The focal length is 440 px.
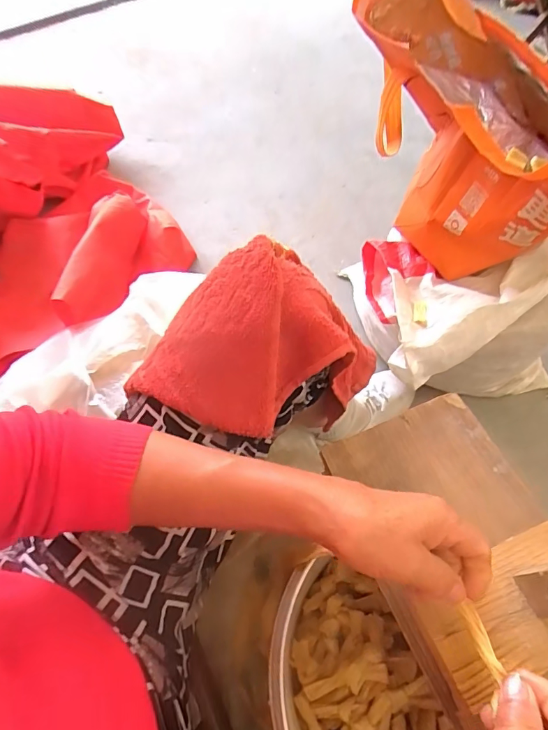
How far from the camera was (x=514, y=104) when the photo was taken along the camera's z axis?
22.58 inches

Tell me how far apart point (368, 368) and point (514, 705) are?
393 mm

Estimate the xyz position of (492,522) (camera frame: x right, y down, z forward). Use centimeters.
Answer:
(19.7, 14.2, 37.2)

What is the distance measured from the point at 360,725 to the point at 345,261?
81.6 centimetres

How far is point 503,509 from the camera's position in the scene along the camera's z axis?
14.84 inches

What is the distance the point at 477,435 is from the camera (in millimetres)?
422

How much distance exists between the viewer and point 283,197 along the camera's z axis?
1157mm

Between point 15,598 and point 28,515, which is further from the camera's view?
point 15,598

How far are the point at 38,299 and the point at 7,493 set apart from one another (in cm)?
77.2

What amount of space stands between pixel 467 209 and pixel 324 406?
29.6 cm

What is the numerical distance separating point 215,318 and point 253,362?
0.046 m

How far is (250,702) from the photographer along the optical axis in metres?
0.437

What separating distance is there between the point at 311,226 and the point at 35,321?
2.106 ft

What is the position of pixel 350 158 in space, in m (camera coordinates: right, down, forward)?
(0.212, -0.544, 1.209)

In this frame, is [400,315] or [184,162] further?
[184,162]

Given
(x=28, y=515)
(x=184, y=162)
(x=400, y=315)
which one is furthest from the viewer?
(x=184, y=162)

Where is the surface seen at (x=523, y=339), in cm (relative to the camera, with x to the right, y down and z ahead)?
(34.4, -3.3, 58.3)

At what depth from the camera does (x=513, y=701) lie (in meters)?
0.238

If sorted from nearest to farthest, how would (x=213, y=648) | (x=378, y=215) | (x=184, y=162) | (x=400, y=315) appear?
(x=213, y=648) → (x=400, y=315) → (x=378, y=215) → (x=184, y=162)

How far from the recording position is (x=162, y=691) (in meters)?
0.329

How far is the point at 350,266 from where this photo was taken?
0.972m

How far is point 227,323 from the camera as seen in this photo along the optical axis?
35.1 cm

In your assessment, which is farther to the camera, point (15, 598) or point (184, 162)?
point (184, 162)
